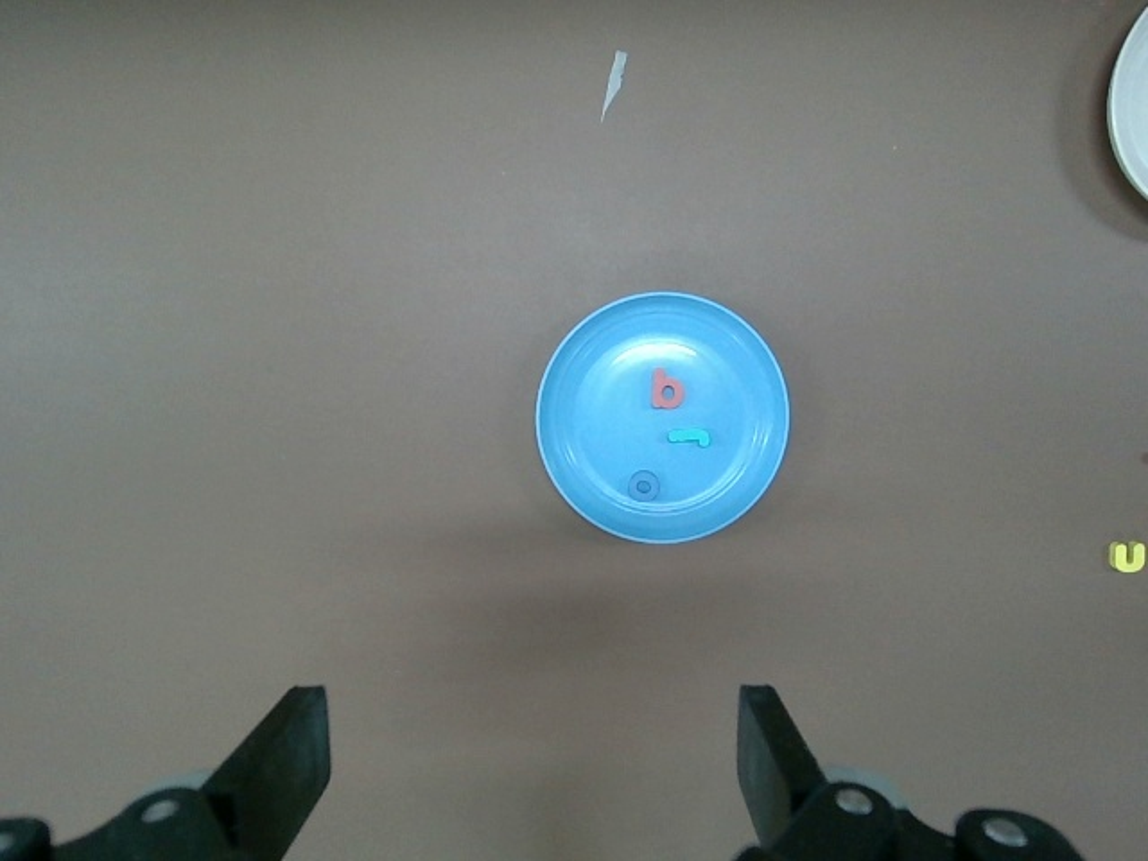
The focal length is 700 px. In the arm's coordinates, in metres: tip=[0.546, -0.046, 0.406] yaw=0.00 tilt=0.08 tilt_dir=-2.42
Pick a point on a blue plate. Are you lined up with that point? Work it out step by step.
Blue plate: pixel (592, 451)
Where the gripper would land: (595, 445)
Error right in the image ≈ -0.002 m
Error up in the image ≈ -0.004 m
Image right, in the arm's axes = (cos(yaw), sin(yaw)) = (cos(0.00), sin(0.00)) = (1.000, 0.000)
Image up, in the arm's axes = (-sin(yaw), cos(yaw)) = (0.000, 1.000)
Move = error right * image right + error up * image up = -0.002 * (1.000, 0.000) + (-0.004) * (0.000, 1.000) = (-0.002, -0.004) m
New position = tip + move = (0.546, -0.046) + (-0.002, -0.004) = (0.544, -0.050) m
Distance to move = sqrt((-0.002)^2 + (-0.004)^2) = 0.004 m
Lined up (within 0.02 m)? 0.004 < 0.02, so yes
